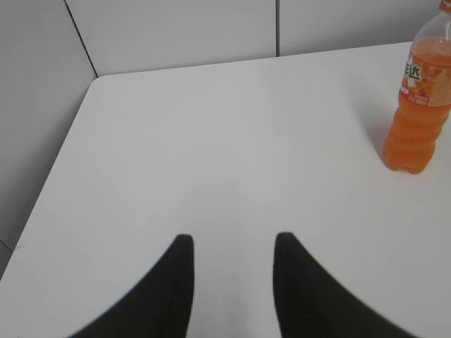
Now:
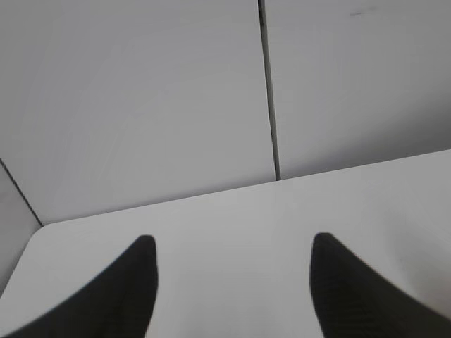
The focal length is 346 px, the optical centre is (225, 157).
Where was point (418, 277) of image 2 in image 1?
[359, 106]
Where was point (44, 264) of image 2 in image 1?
[103, 95]
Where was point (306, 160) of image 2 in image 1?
[300, 41]
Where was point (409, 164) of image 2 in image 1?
[376, 46]
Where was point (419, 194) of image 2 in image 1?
[376, 64]
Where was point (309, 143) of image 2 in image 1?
[304, 26]
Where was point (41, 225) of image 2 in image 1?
[96, 75]
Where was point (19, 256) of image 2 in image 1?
[83, 92]
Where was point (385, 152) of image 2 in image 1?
[363, 40]
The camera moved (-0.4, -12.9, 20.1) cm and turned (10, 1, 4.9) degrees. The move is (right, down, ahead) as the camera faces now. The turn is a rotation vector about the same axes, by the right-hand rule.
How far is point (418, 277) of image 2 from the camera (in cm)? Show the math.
Match in image 1: (359, 106)
Lens distortion: small
With the camera's turn undone = (359, 106) rotated by (-10, -1, -4.9) degrees = (348, 156)
Disparity in y = 156 - 277 = -121 px
Pixels from centre = 156 - 157 = -1 px
Depth = (focal length * move down - pixels from centre * move ahead) / disparity = (346 * (-12.9) - (-1) * 20.1) / (-121) = (-4463.4 - (-20.1)) / (-121) = -4443.3 / (-121) = 36.7 cm
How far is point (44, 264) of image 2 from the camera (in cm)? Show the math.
Match in image 1: (103, 95)
Lens distortion: small
With the camera's turn undone = (103, 95) rotated by (-10, -1, -4.9) degrees = (96, 167)
Disparity in y = 167 - 264 = -97 px
Pixels from centre = 167 - 157 = 10 px
Depth = (focal length * move down - pixels from centre * move ahead) / disparity = (346 * (-12.9) - 10 * 20.1) / (-97) = (-4463.4 - 201) / (-97) = -4664.4 / (-97) = 48.1 cm
